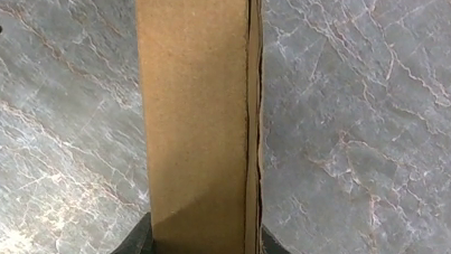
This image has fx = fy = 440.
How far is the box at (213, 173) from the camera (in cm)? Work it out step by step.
Real size ~ 2.7 cm
Edge pixels: (148, 173), (260, 173)
Size in the image = 260 - 148 = 112 px
Depth = focal length * real size / size in the image = 440 * 2.7 / 112 = 10.6 cm
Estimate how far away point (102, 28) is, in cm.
19.0
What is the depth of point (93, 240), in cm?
21.5
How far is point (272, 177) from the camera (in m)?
0.219
